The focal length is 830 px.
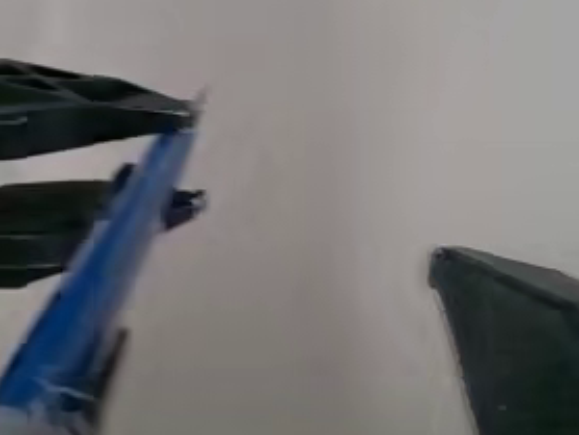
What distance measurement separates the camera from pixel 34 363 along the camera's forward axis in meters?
0.090

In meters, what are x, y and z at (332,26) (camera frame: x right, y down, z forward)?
(0.013, -0.060, 0.260)

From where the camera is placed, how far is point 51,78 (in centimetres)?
14.5

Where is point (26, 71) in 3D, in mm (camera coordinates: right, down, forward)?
(-48, -27, 145)

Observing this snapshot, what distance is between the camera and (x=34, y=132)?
0.141m

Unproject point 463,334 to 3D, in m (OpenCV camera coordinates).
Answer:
(0.020, 0.014, 0.102)

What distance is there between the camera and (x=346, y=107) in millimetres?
247

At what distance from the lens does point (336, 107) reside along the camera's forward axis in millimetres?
248

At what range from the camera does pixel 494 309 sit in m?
0.092

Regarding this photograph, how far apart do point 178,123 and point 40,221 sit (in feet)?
0.118

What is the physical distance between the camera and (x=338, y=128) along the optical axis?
0.802ft

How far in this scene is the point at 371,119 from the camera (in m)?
0.244

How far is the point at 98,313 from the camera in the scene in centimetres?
10.2
